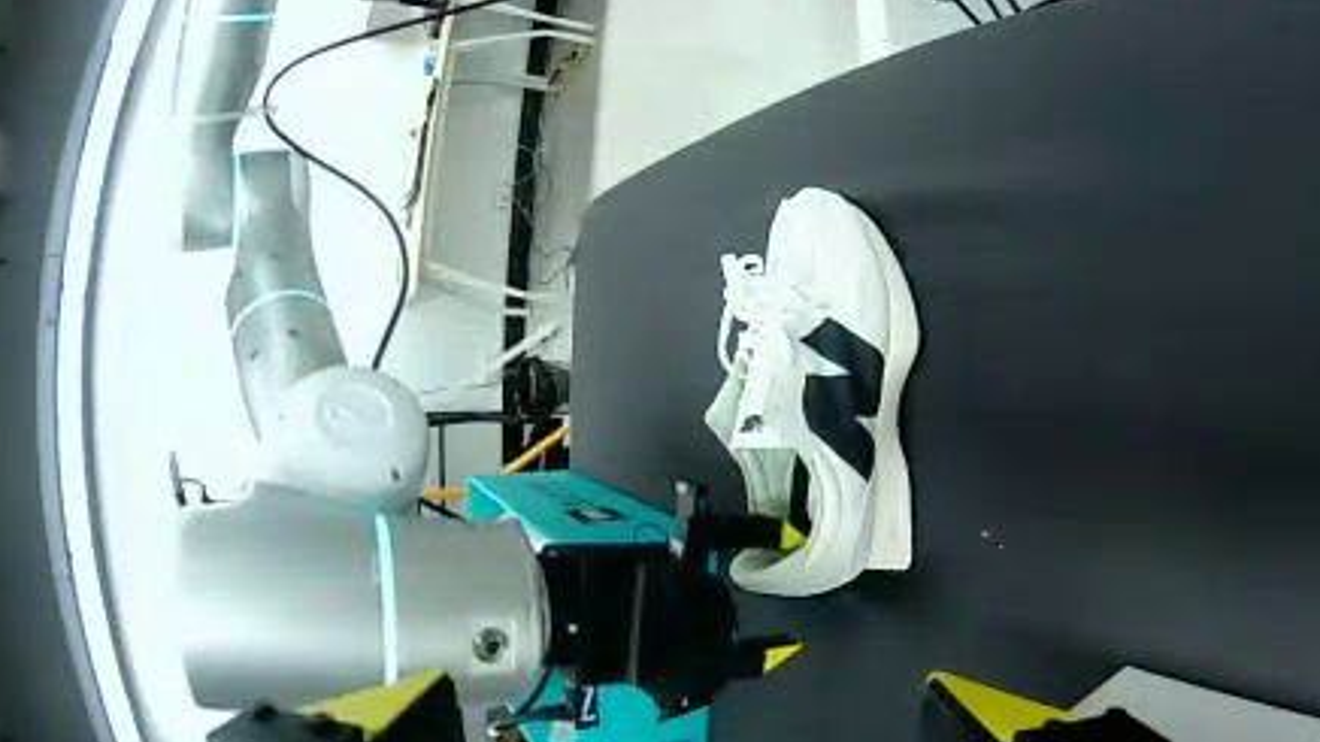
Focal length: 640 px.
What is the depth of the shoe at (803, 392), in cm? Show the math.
Real size ~ 12.2 cm
Edge pixels: (723, 389), (901, 396)
Size in pixels = sqrt((901 - 723)**2 + (396 - 389)**2) = 178 px
Depth = focal length * real size / size in pixels = 640 * 12.2 / 178 = 43.9 cm
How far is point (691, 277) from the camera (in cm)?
64.7
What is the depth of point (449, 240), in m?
3.185
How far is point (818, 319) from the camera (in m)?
0.410
